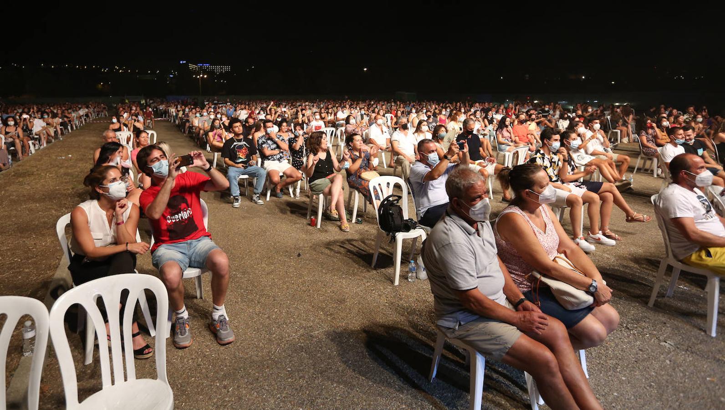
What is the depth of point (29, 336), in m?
3.115
